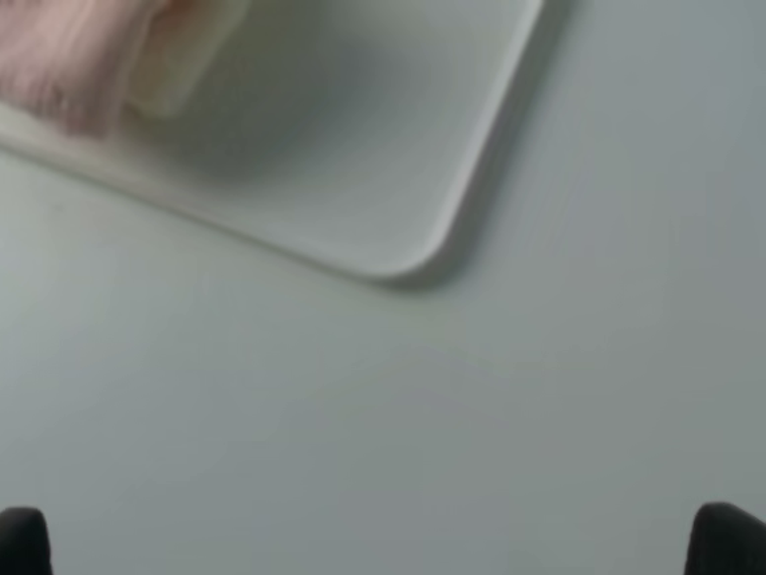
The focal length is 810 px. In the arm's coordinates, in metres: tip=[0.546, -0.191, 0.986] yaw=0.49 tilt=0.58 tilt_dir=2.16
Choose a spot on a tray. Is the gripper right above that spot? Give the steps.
Tray: pixel (330, 140)
Spot straight below the gripper: (361, 492)
Gap right in the image ≈ -0.015 m
Gap up in the image ≈ 0.165 m
Image right, in the arm's axes = (cos(yaw), sin(yaw)) = (cos(0.49), sin(0.49)) = (0.882, 0.471)
Image up, in the arm's axes = (-sin(yaw), cos(yaw)) = (-0.471, 0.882)
Move = gap right × image right + gap up × image up = -0.015 × (0.882, 0.471) + 0.165 × (-0.471, 0.882) = (-0.091, 0.138) m
New position = tip + move = (0.546, -0.191) + (-0.091, 0.138) = (0.455, -0.053) m
Distance to move = √((-0.091)² + 0.138²) = 0.165 m
Lined up (within 0.02 m)? 0.165 ≥ 0.02, so no
